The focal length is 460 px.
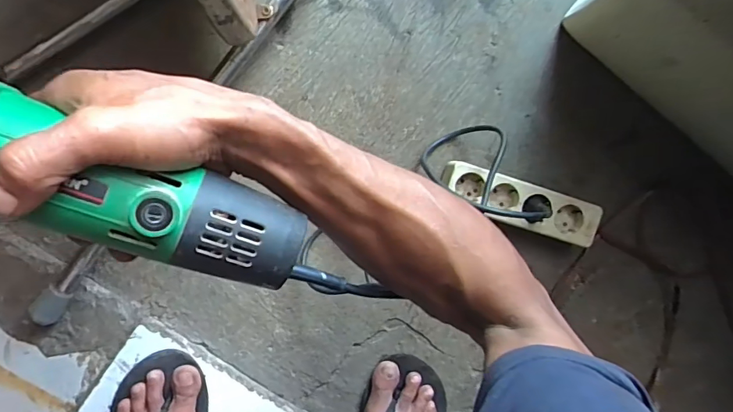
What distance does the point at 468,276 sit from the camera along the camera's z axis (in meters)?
0.299

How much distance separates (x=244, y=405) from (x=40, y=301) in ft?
0.871

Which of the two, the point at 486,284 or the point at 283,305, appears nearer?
the point at 486,284

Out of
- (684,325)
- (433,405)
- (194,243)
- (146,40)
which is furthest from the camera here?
(684,325)

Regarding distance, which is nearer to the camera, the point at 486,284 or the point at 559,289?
the point at 486,284

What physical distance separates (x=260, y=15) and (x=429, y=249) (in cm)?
35.5

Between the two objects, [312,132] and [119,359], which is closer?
[312,132]

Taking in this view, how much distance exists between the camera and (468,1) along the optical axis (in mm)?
569

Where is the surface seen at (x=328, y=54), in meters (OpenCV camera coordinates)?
(-0.045, -0.184, 0.559)

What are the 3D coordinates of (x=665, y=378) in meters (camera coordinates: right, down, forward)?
(0.451, 0.260, 0.695)

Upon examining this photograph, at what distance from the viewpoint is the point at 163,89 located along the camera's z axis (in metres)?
0.240

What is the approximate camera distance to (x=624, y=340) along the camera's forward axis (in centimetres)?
66.3

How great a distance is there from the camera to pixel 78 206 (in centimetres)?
23.1

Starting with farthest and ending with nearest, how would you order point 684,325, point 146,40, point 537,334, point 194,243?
point 684,325, point 146,40, point 537,334, point 194,243

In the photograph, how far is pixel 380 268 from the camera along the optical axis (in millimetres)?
320

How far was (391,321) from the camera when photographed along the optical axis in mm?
611

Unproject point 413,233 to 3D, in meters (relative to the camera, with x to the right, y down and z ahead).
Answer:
(0.030, 0.017, 0.292)

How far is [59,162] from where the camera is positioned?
21.0 cm

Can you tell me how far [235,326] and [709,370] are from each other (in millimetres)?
714

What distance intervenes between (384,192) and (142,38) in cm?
41.9

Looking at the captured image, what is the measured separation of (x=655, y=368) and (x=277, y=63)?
0.683 metres

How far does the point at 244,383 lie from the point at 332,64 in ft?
1.357

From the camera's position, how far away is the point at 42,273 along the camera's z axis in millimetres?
543
